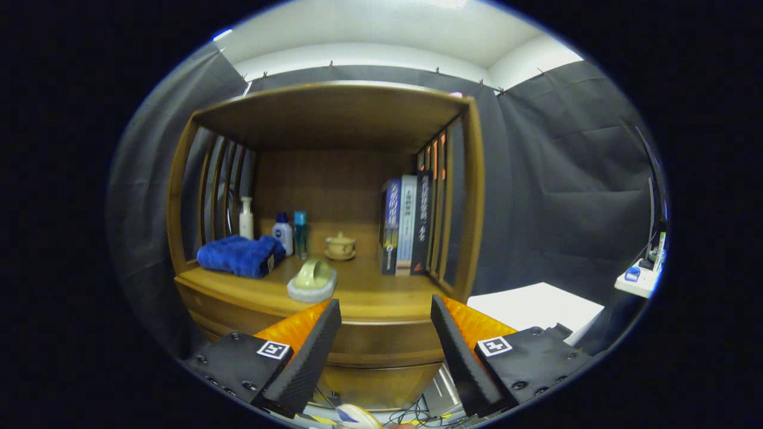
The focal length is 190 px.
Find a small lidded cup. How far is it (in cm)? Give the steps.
Pixel: (341, 245)
Edges: (326, 246), (355, 246)
Apparent size = 355 - 326 = 29 px
Actual size: about 8.5 cm
Depth = focal length * actual size / apparent size = 190 * 8.5 / 29 = 55.7 cm
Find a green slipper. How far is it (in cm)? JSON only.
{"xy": [312, 280], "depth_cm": 28.8}
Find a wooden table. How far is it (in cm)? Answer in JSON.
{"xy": [369, 298], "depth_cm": 30.6}
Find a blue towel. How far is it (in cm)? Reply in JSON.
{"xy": [238, 254], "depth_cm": 30.1}
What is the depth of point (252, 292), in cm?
24.8
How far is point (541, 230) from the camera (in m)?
0.840
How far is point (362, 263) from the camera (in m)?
0.515
